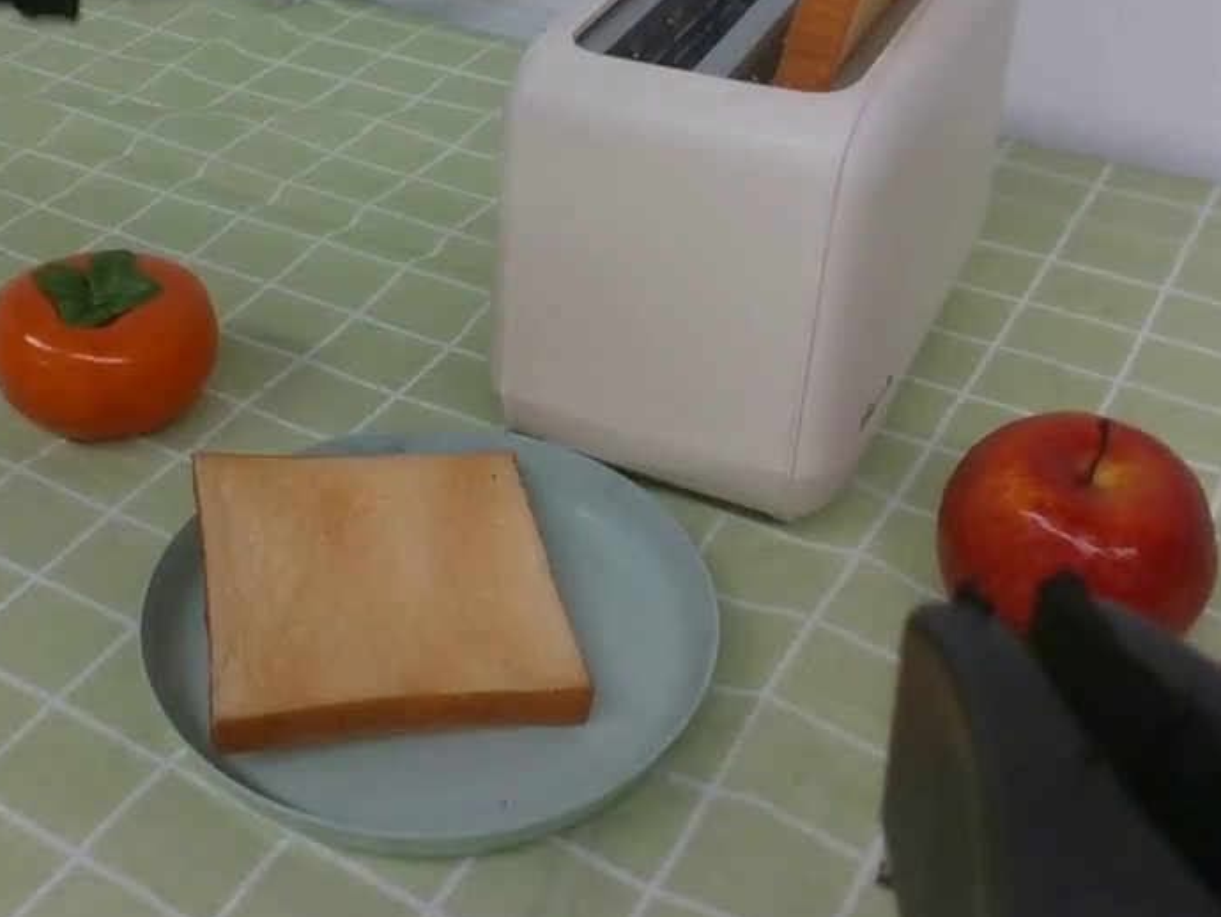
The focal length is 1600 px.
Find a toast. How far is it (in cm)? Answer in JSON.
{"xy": [391, 629], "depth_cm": 50.1}
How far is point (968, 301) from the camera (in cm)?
70.1
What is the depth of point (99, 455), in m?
0.63
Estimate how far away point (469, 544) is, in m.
0.54
